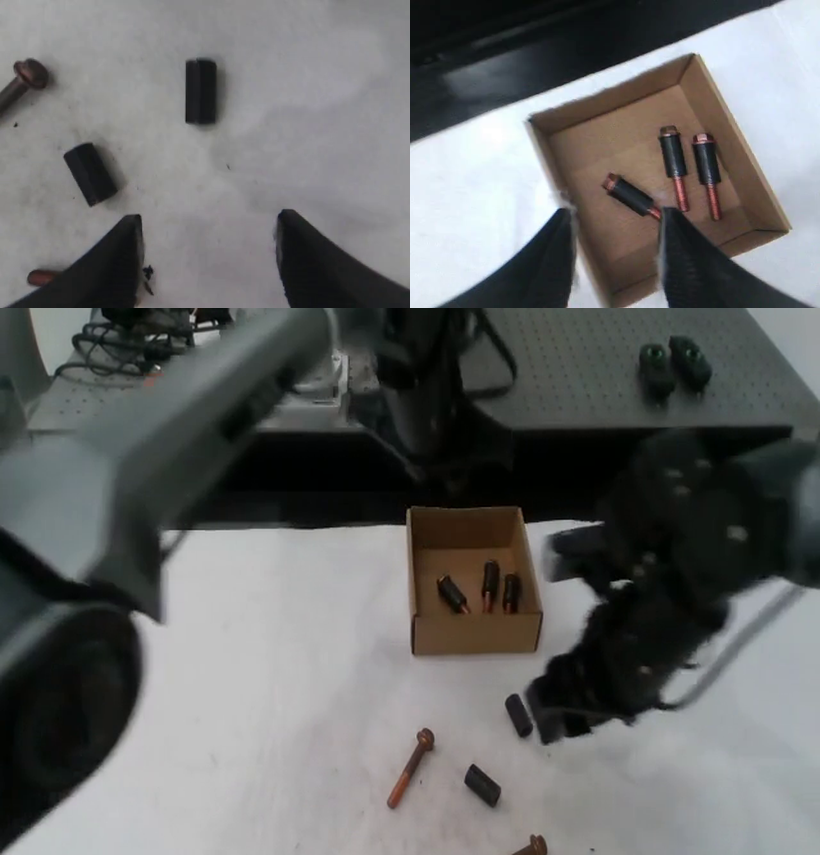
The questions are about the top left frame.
> What's the z-distance of pixel (249, 32) from the camera?
Approximately 184 mm
> Find the distance between pixel (273, 244) and the camera.
Approximately 184 mm
> From where this photo was taken, how far away is the white cloth @ (308, 96)?
Approximately 180 mm
